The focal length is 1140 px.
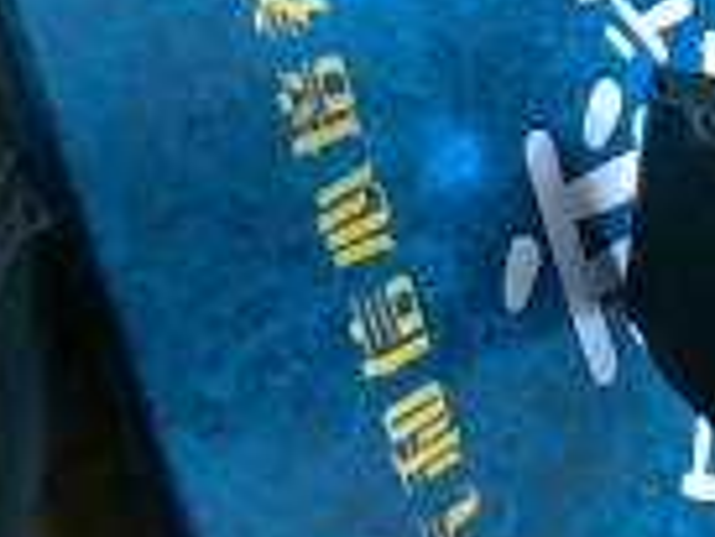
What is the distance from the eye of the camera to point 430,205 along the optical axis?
9.2cm

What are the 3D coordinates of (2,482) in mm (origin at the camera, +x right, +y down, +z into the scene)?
(-23, 13, 72)

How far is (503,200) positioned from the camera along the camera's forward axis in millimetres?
97

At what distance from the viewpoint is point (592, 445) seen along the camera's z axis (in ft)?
0.34

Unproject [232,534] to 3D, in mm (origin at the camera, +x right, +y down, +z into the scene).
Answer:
(-9, 18, 81)

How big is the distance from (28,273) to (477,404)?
3.8 cm

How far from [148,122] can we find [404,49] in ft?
0.08

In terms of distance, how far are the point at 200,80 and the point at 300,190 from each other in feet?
0.04

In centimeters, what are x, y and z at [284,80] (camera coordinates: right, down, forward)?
(-0.6, -1.4, 8.4)

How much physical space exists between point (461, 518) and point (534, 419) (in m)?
0.01

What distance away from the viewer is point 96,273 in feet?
0.25

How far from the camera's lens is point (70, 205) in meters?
0.07

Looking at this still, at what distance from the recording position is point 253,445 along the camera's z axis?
0.08 meters

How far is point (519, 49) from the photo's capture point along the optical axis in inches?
3.87

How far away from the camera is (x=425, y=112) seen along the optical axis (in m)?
0.09

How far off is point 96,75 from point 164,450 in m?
0.03

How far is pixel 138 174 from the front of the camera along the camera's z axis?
7.7cm
